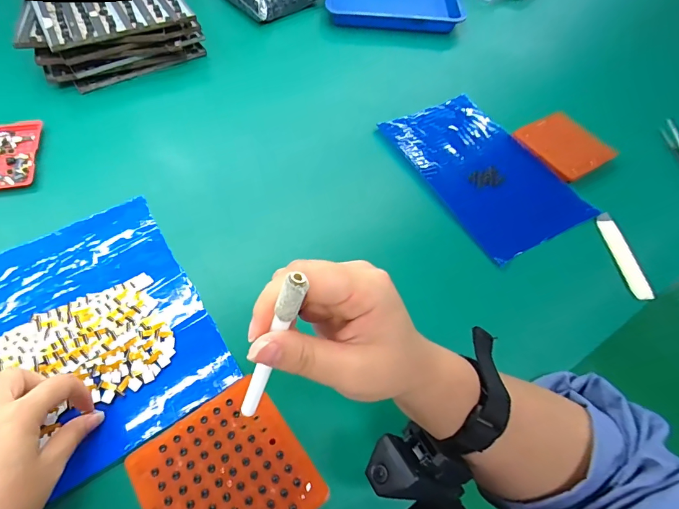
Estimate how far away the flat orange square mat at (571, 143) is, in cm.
45.0
